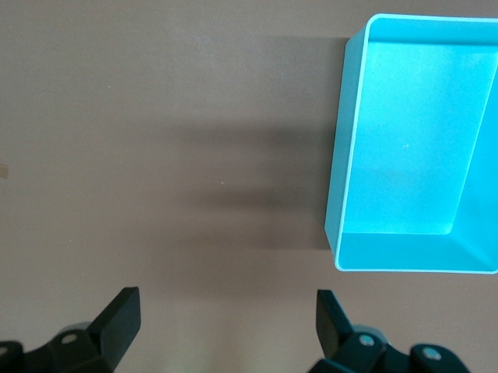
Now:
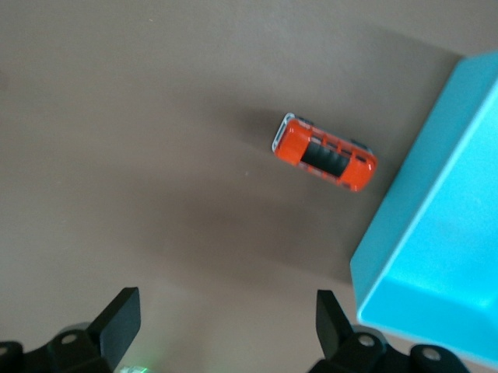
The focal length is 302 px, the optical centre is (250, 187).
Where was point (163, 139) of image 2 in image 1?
[146, 178]
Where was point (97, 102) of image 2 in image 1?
[84, 165]
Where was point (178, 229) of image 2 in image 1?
[181, 250]
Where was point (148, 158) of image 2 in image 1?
[138, 198]
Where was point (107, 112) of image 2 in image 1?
[94, 171]
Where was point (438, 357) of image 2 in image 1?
on the gripper
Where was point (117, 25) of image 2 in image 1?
[83, 100]
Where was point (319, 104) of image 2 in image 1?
[260, 112]
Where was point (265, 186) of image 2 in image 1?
[241, 191]
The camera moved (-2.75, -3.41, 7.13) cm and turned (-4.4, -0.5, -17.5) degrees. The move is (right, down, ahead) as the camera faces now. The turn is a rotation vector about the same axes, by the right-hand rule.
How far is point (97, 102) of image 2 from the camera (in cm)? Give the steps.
Match in image 1: (84, 165)
Lens distortion: small
Without the rotation = (84, 165) rotated by (4.4, 0.5, 17.5) degrees = (103, 93)
Parallax in y = 93 - 102 = -9 px, too small to triangulate
Depth ≈ 39.6 cm
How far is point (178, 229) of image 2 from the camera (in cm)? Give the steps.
Match in image 1: (181, 250)
Lens distortion: small
Without the rotation = (181, 250) rotated by (4.4, 0.5, 17.5) degrees = (172, 204)
Parallax in y = 204 - 229 = -25 px
Pixels from centre = 204 - 187 = 17 px
Depth = (focal length · move down - pixels from centre · move ahead) / parallax = (302 · (-3.41) - 17 · 7.13) / (-25) = (-1029.82 - 121.21) / (-25) = -1151.03 / (-25) = 46.0 cm
